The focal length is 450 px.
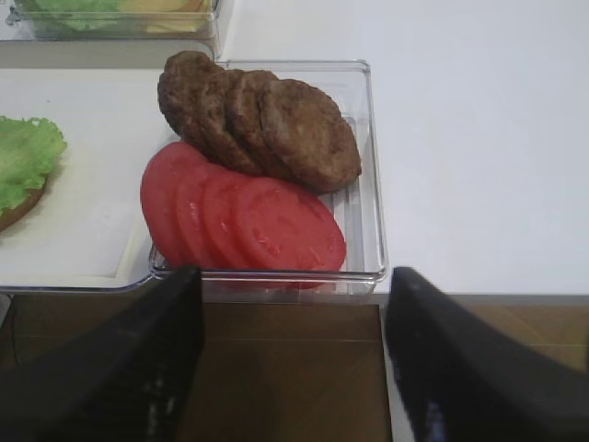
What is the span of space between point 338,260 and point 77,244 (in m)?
0.179

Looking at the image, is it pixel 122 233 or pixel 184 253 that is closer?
pixel 184 253

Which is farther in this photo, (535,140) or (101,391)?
(535,140)

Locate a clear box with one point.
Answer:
(373, 184)

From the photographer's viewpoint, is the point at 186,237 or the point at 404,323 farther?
the point at 186,237

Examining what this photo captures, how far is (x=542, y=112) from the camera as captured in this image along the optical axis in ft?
1.264

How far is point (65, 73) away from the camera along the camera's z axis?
0.426m

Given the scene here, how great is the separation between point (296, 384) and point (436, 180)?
2.626 ft

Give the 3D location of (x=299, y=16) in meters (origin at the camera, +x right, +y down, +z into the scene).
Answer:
(0.002, -0.202, 0.479)

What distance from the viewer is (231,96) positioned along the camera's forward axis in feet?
0.998

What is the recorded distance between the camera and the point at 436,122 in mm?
380

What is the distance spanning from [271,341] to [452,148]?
32.38 inches

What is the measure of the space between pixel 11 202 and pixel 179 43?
20.1 centimetres

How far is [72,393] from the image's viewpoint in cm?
6.3

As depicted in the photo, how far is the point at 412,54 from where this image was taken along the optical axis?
1.432ft

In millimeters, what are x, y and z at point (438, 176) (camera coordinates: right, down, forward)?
(108, -24, 345)

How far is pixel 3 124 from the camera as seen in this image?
357 mm

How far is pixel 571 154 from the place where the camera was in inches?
14.03
